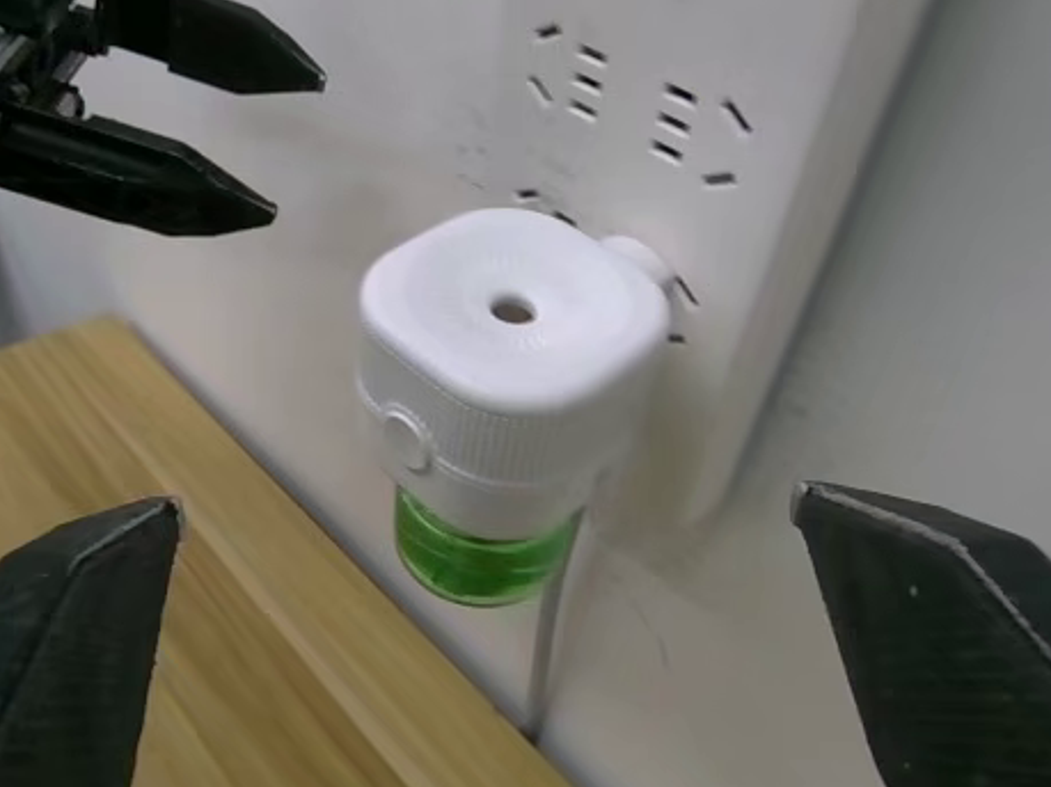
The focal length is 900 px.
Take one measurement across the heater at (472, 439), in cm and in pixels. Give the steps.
Physical size ≈ 8.8 cm
Opposite edges: (425, 586), (545, 216)
Apparent size = √((545 − 425)² + (586 − 216)²) = 389 px
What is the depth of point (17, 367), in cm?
66.2
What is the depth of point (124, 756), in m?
0.086
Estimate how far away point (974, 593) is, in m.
0.071
